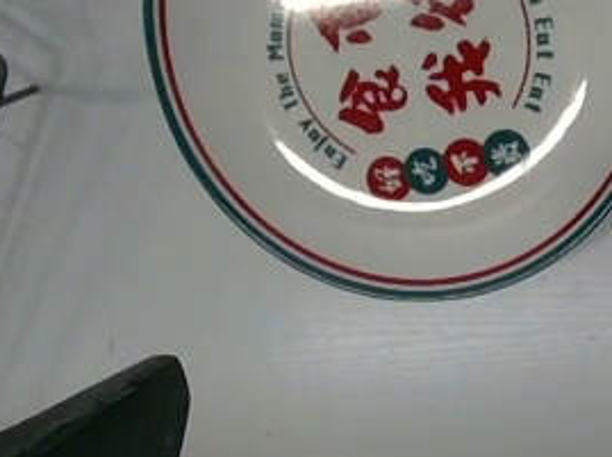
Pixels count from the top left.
Estimate the true distance between the red-motif plate at (415, 12) and point (310, 105). Use a full sentence.
Answer: Taking depth into account, the red-motif plate at (415, 12) and point (310, 105) are 2.0in apart.
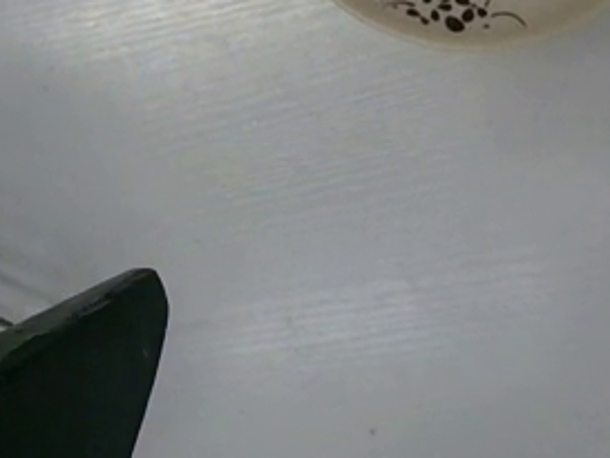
Estimate the true distance between point (16, 159) and point (305, 208). Use a full sentence.
Answer: Taking depth into account, point (16, 159) and point (305, 208) are 4.9in apart.
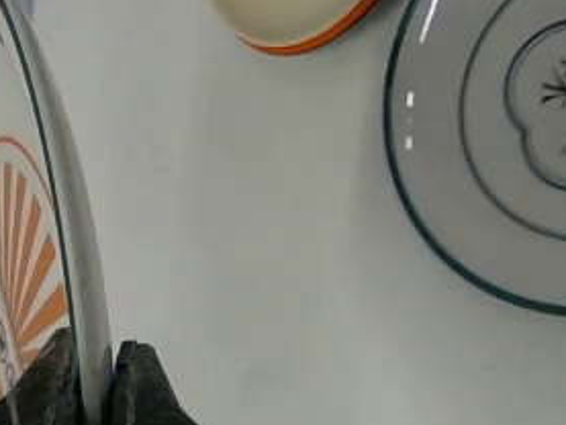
Estimate the true distance between point (319, 201) and point (503, 309). Use a full sentence.
Answer: Taking depth into account, point (319, 201) and point (503, 309) are 4.6in apart.
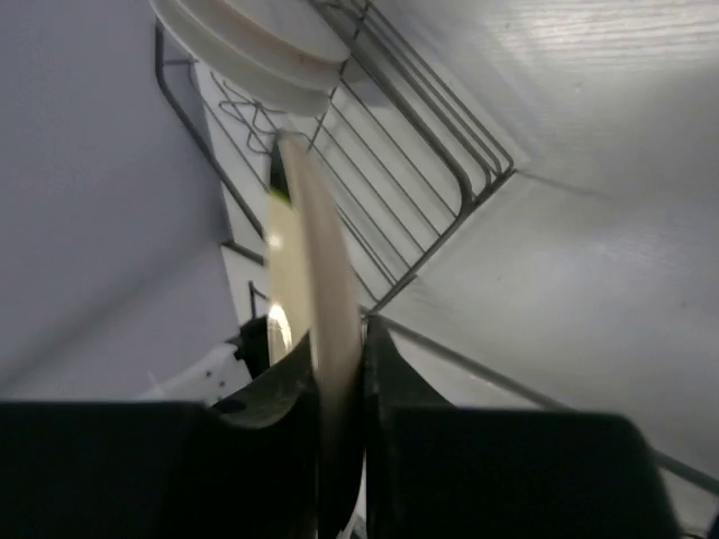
Estimate the true distance between point (62, 171) and the dish rack at (394, 124). Use a full sentence.
Answer: Taking depth into account, point (62, 171) and the dish rack at (394, 124) are 20.9in apart.
